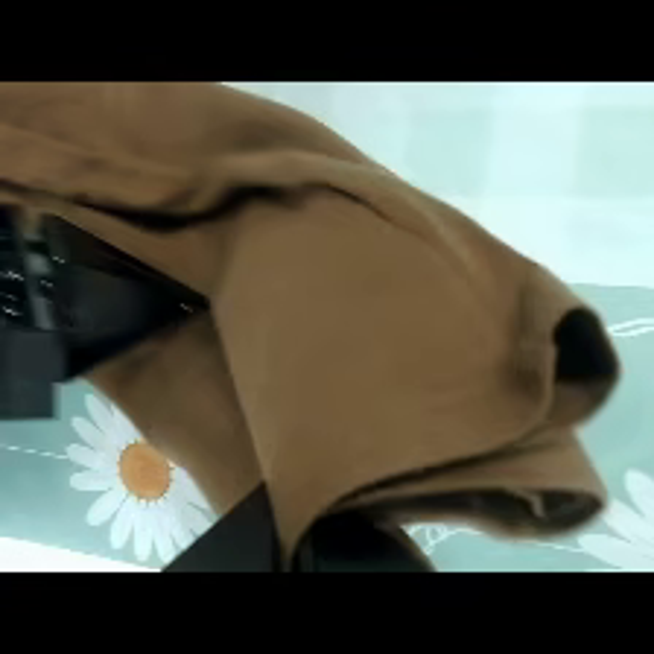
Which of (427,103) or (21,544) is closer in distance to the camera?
(427,103)

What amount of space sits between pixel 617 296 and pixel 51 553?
40.2cm

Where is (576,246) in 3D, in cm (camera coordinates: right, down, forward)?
(14.2, -5.7, 32.6)

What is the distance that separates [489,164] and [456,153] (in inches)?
0.66

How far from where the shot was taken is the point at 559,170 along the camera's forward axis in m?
0.322

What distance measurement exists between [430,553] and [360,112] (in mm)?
245

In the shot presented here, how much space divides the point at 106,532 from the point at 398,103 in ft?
1.084

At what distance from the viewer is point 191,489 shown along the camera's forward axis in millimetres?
430

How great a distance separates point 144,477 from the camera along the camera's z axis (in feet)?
1.447

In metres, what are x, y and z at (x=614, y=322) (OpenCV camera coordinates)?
(0.161, -0.020, 0.327)

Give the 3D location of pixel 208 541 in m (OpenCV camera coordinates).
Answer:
(-0.016, 0.039, 0.145)

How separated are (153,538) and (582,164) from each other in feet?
1.107

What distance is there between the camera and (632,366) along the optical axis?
0.329 metres

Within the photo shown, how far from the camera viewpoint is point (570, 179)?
321 millimetres

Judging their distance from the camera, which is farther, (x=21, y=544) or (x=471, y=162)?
(x=21, y=544)

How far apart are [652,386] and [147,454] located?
0.294 m

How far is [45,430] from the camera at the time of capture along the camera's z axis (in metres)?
0.462

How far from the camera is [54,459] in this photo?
0.465 m

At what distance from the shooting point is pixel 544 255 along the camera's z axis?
0.332 meters

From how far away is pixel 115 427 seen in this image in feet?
1.448
